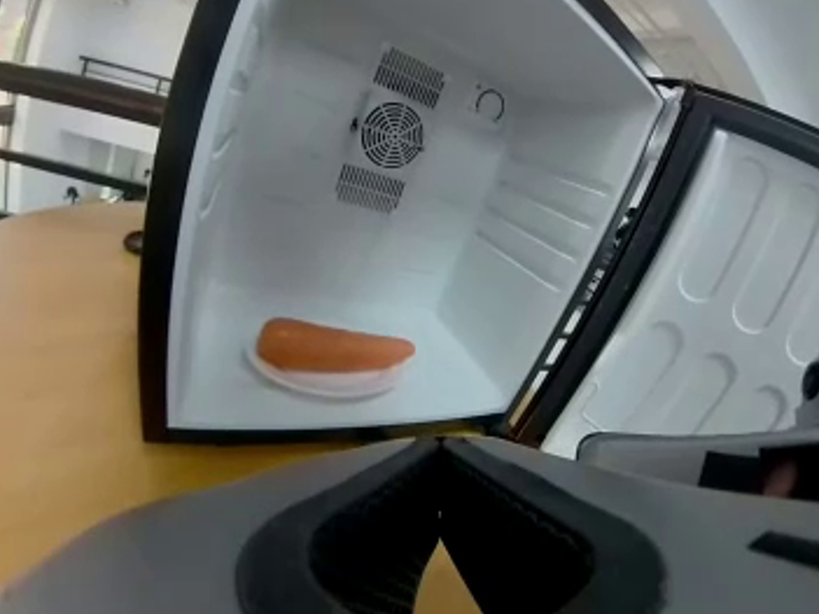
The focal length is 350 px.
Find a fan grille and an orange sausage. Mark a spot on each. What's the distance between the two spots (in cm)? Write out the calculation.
Fan grille: at (390, 131), depth ≈ 42.5 cm
Orange sausage: at (285, 342), depth ≈ 31.8 cm
Difference in the image plane ≈ 25.6 cm
Depth difference = 42.5 − 31.8 = 10.7 cm
Total distance = √(difference in the image plane² + depth difference²) = √(25.6² + 10.7²) = 27.7 cm
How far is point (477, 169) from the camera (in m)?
0.505
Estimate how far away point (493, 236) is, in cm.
50.4
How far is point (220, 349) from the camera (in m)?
0.309
